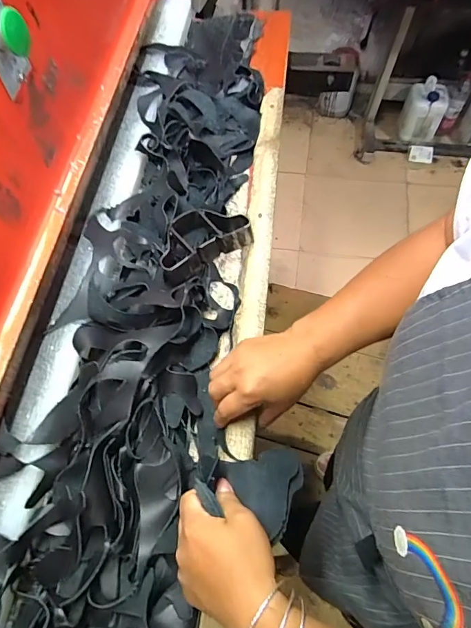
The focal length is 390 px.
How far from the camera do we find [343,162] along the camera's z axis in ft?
6.875

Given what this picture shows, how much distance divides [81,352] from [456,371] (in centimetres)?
40.8

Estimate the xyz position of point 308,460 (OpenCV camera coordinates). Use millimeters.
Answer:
(237, 480, 1255)

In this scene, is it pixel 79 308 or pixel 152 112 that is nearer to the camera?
pixel 79 308

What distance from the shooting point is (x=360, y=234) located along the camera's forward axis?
1.891 meters

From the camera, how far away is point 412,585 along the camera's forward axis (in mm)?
228

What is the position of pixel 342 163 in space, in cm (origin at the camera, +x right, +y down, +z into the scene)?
(54.4, -76.5, 209.5)

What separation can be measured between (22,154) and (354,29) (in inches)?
83.39

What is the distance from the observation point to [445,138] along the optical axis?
203.7cm

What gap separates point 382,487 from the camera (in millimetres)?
269

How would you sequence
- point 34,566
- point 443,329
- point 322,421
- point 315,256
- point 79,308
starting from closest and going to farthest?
point 443,329 < point 34,566 < point 79,308 < point 322,421 < point 315,256

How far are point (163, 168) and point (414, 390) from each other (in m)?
0.534

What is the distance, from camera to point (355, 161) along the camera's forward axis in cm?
209.3

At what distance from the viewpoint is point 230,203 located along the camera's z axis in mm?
627

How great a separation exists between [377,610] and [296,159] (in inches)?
79.95

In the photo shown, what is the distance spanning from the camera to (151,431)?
45.1 cm

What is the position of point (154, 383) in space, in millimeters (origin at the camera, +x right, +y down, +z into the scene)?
(-100, 87, 475)

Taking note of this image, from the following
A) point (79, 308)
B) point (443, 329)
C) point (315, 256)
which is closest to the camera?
point (443, 329)

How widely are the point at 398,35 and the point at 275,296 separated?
151.1 centimetres

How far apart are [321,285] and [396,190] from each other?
627 mm

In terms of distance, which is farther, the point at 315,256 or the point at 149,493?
the point at 315,256

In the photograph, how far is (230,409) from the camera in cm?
40.1

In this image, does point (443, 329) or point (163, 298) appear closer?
point (443, 329)
